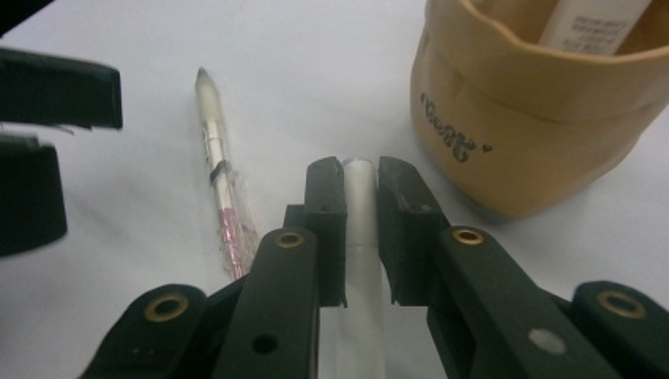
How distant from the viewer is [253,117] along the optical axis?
0.193 metres

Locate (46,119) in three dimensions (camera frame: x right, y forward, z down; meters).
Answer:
(-0.102, 0.121, -0.025)

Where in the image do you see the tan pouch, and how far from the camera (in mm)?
[521,119], 93 mm

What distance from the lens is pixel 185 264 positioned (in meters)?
0.152

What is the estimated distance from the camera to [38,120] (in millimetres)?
121

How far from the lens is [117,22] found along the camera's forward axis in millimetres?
282

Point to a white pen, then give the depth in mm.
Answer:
(358, 237), 99 mm

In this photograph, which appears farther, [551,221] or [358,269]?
[551,221]

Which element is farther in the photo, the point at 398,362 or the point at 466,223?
the point at 466,223

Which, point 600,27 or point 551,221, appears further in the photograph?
point 551,221

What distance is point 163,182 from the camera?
0.180 m

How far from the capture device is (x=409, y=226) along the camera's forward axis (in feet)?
0.248

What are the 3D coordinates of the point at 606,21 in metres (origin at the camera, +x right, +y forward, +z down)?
(0.079, 0.098, -0.048)

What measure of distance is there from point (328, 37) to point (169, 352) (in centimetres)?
21.2

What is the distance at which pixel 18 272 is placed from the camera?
16.5cm

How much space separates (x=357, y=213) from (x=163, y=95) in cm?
17.9

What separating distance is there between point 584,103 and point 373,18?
0.173m

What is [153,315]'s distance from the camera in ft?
0.175

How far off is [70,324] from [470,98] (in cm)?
18.2
